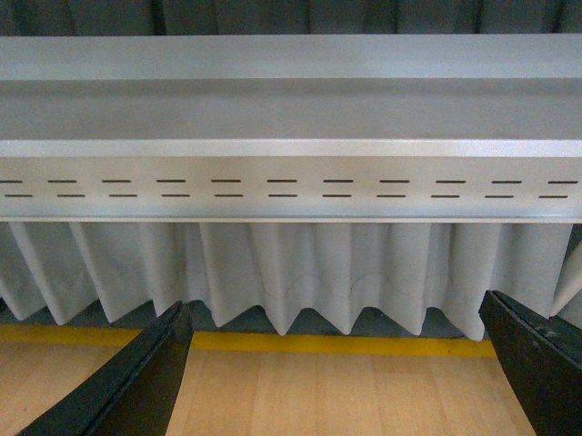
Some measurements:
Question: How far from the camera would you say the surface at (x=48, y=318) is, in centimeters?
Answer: 82.9

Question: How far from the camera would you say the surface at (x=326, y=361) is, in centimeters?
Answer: 76.3

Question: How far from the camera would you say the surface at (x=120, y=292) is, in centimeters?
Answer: 80.4

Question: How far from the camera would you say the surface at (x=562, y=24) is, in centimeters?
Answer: 54.9

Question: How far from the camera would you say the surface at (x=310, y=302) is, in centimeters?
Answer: 80.5

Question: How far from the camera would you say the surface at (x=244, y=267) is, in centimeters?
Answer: 79.7

